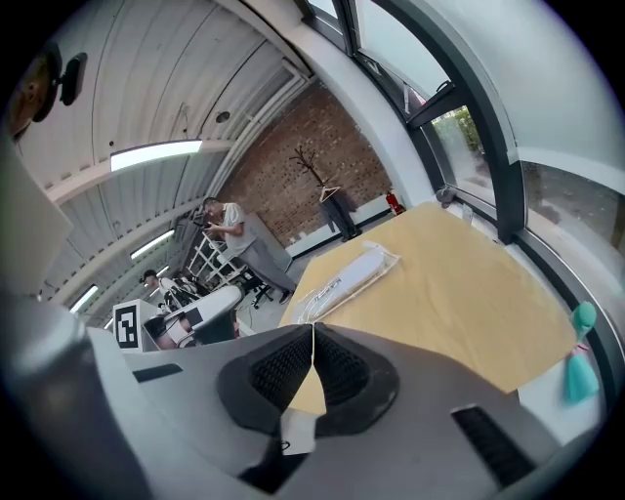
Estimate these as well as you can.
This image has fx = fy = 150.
Prompt: How far is the bag at (345,284) from where the picture was taken? Roughly is fine. Use a full sentence.
Response: From the lens, the bag at (345,284) is about 0.4 meters away.

Prompt: distance between the bag at (345,284) and the spot at pixel (293,285)? Roughly is fine. Use a full sentence.
Response: The direct distance between the bag at (345,284) and the spot at pixel (293,285) works out to 1.7 meters.

Prompt: Where along the depth axis is the spot at pixel (422,229), counting from the camera? Roughly is fine. Use a full sentence.
Response: Judging by eye, the spot at pixel (422,229) is 0.4 meters from the camera.

